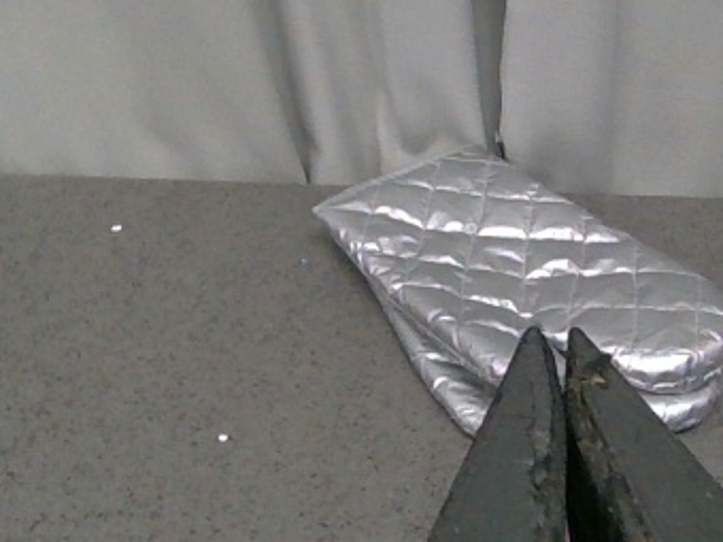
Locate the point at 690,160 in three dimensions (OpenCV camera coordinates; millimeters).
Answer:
(257, -86, 637)

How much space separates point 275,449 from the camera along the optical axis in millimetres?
469

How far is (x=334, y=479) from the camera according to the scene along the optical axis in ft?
1.479

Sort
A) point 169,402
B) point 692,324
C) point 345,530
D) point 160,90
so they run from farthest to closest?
1. point 160,90
2. point 169,402
3. point 692,324
4. point 345,530

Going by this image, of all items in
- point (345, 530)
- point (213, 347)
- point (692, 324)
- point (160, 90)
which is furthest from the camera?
point (160, 90)

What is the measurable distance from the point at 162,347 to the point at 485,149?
278 millimetres

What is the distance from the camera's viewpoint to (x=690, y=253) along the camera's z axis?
1.943 ft

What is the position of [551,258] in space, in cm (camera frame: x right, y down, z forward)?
(12.3, -0.8, 53.9)

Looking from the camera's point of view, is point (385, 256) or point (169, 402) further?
point (385, 256)

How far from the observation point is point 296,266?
59.8 cm

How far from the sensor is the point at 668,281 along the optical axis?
1.611 ft

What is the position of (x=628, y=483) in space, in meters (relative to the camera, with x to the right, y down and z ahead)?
(0.023, 0.018, 0.071)

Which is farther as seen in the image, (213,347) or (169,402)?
(213,347)

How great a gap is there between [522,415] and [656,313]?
1.369ft

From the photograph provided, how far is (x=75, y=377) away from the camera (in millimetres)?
520

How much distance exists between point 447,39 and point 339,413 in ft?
0.890

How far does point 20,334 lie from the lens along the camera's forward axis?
552 millimetres

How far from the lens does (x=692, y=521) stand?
6.7 centimetres

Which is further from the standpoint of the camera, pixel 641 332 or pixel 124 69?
pixel 124 69

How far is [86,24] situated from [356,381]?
1.092 feet

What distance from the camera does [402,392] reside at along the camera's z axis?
0.499 metres

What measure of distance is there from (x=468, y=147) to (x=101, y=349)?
296 mm

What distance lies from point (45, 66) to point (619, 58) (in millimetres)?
425
